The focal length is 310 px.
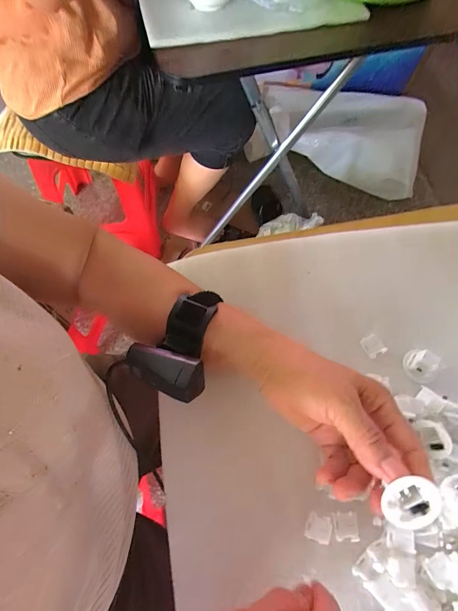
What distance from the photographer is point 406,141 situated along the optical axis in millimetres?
1238

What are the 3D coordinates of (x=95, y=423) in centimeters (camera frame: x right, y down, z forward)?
(-12.2, 10.8, 25.8)

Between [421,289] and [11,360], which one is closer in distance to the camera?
[11,360]

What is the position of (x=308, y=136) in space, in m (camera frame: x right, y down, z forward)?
(0.252, -0.558, 1.165)

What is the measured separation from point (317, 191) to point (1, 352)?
1424mm

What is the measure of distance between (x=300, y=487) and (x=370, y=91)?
1.45 m

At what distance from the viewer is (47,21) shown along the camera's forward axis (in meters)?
0.55

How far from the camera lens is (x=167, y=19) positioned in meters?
0.64

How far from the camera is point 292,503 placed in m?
0.27

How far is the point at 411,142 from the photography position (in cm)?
123.9

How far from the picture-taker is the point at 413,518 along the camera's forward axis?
0.636 feet

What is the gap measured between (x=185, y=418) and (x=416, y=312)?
0.983 ft

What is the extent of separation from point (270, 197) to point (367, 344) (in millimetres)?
1108

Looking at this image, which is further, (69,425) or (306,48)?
(306,48)

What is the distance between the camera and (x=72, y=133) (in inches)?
25.89

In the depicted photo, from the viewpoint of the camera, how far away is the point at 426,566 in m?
0.26

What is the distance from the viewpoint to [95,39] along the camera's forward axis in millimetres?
595

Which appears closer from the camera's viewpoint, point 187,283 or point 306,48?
point 187,283

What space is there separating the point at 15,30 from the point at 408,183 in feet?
4.32

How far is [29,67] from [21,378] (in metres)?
0.69

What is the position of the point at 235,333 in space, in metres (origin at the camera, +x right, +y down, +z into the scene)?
(0.003, 0.026, 0.257)

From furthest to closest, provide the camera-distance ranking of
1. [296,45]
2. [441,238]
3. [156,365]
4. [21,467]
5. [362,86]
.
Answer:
1. [362,86]
2. [296,45]
3. [441,238]
4. [156,365]
5. [21,467]

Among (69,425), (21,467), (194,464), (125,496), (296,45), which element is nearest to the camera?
(21,467)
